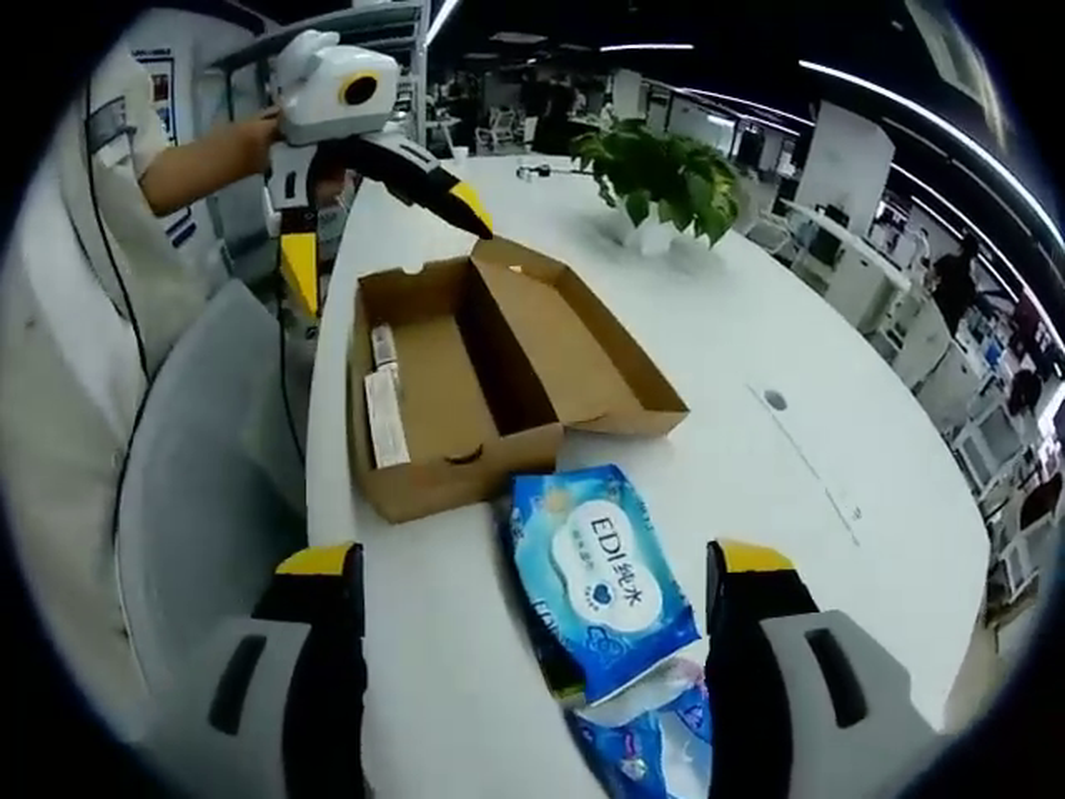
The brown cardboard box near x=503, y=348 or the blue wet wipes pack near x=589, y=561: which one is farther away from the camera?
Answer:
The brown cardboard box.
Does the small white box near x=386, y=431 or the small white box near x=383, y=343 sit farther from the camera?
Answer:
The small white box near x=383, y=343.
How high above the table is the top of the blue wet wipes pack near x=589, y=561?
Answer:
5.1 centimetres.
